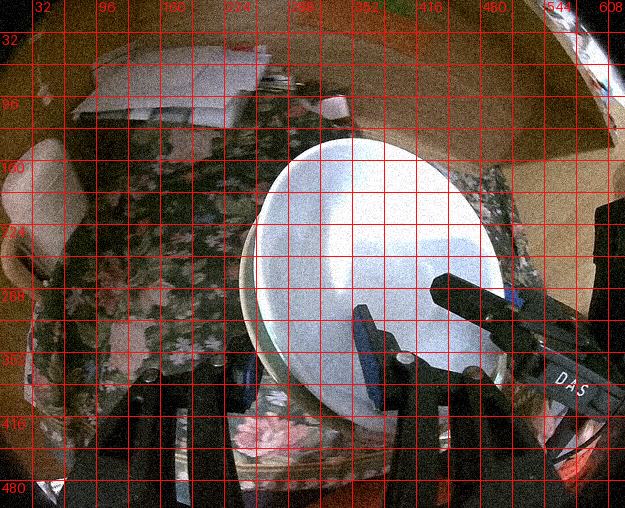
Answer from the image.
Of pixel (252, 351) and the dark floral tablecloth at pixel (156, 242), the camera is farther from the dark floral tablecloth at pixel (156, 242).
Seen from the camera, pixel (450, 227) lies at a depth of 5.5 inches.
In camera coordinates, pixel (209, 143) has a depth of 9.3 inches.
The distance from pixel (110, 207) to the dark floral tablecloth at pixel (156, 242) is 2.9 inches.
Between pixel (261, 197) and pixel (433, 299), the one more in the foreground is pixel (433, 299).
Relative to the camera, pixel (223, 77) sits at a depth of 6.9 inches.
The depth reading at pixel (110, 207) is 7.4 inches.
